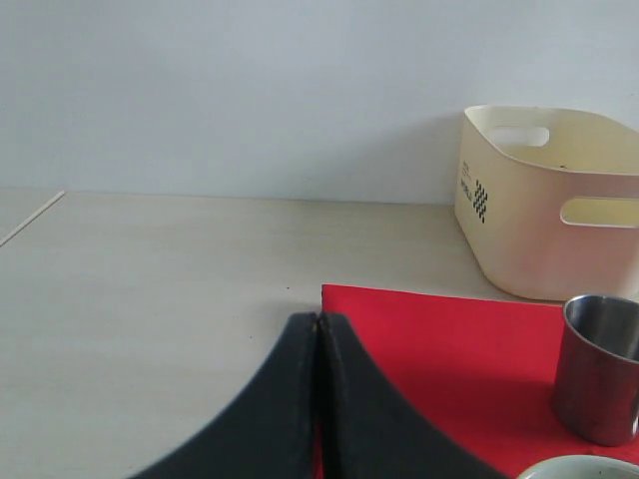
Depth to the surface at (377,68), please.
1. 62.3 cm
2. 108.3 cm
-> 1.
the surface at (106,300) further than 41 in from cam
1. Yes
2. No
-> 2.
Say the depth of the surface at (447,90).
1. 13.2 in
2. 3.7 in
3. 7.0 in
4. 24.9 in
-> 4.
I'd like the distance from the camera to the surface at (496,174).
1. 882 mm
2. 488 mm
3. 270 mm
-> 2.
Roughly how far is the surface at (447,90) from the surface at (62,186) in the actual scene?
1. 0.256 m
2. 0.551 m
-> 2.
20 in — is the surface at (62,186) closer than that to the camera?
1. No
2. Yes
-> 1.
